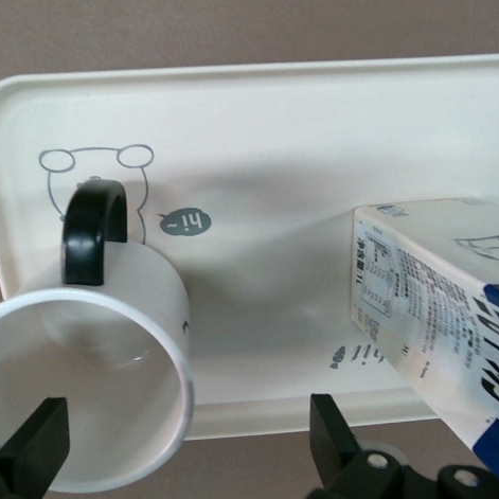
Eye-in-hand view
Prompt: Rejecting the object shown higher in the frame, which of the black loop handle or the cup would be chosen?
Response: the cup

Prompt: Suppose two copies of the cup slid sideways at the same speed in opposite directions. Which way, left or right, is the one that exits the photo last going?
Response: right

